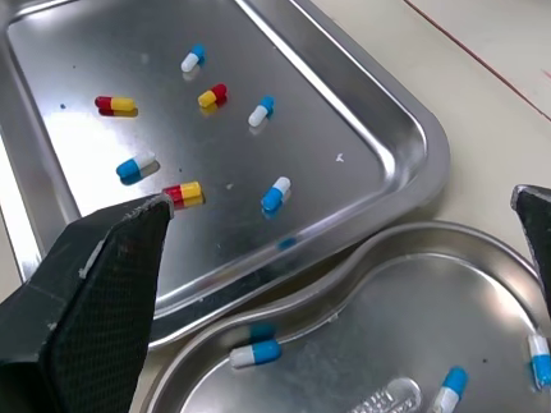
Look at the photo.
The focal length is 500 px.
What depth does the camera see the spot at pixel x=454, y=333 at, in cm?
Approx. 21.0 centimeters.

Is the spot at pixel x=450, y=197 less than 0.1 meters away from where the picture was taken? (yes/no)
No.

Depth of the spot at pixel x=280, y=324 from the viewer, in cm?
Approx. 20.6 centimeters.

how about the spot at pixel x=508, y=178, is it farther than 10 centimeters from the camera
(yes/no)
Yes.

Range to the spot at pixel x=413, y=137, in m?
Approx. 0.255 meters.

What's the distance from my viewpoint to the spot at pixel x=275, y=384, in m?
Approx. 0.200 meters.

